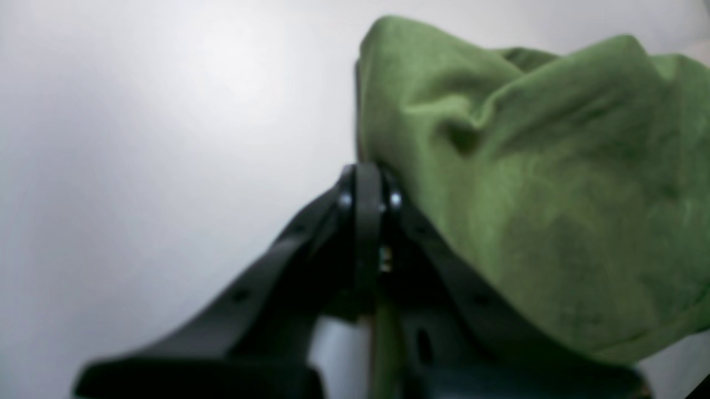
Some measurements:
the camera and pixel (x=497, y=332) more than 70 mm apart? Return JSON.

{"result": false}

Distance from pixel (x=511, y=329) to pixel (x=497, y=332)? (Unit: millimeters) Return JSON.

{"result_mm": 3}

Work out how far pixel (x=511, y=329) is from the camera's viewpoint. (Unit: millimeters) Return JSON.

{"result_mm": 56}

